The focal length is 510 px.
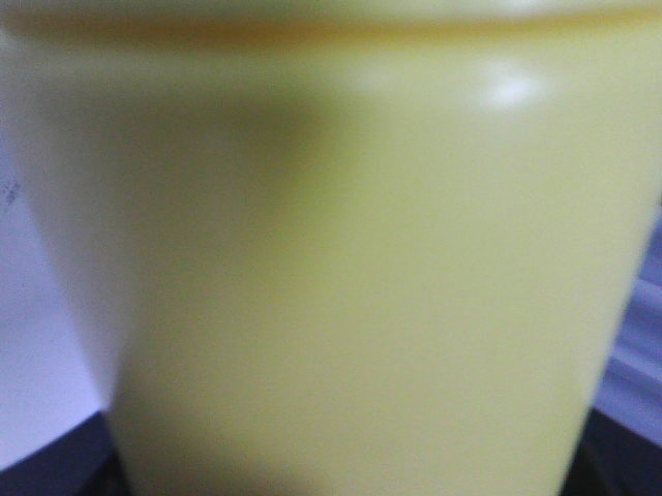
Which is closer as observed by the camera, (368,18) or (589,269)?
(368,18)

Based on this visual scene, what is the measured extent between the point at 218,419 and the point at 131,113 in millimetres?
44

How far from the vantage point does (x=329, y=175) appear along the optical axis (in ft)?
0.23

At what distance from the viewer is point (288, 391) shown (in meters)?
0.06

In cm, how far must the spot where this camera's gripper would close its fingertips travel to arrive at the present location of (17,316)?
16.9

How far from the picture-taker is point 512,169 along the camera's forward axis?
62 millimetres

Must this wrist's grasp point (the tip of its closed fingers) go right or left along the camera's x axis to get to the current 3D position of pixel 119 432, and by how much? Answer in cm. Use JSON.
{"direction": "left", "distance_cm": 3.1}

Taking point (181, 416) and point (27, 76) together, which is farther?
point (27, 76)

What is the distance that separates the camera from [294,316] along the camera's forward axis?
67mm

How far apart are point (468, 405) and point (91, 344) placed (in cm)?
22.4

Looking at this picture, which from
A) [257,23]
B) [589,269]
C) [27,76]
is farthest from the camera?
[589,269]

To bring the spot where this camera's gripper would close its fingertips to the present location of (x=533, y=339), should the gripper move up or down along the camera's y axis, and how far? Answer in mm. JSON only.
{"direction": "up", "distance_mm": 17}

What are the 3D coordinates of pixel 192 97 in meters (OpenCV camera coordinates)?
(-0.016, -0.017, 0.061)

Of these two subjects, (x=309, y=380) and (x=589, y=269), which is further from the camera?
(x=589, y=269)

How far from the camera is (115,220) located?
7.9cm

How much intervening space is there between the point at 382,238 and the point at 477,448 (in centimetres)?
3.2

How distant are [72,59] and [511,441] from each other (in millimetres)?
92

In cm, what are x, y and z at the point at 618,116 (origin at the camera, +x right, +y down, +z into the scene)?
(4.8, -2.0, 8.5)

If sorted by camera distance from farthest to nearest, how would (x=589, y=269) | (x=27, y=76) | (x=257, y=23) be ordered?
(x=589, y=269)
(x=27, y=76)
(x=257, y=23)

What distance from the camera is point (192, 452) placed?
6.4 centimetres

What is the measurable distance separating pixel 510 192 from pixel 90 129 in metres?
0.06

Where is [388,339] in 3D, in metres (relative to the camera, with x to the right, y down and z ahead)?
(0.008, 0.013, 0.065)

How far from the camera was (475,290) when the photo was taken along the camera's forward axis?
0.211 ft

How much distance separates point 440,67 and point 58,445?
0.219ft

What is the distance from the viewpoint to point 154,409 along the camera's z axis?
0.219ft

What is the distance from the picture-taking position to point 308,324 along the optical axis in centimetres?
6.7

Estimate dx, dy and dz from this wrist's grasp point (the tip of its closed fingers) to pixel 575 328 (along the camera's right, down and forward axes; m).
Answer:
(0.070, -0.005, 0.035)
